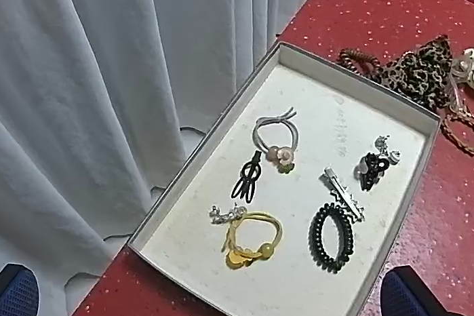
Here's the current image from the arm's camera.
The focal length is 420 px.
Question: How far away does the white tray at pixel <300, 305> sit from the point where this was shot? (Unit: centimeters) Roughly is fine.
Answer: 36 centimeters.

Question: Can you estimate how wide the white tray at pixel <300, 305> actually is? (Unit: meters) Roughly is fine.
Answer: 0.22 meters.

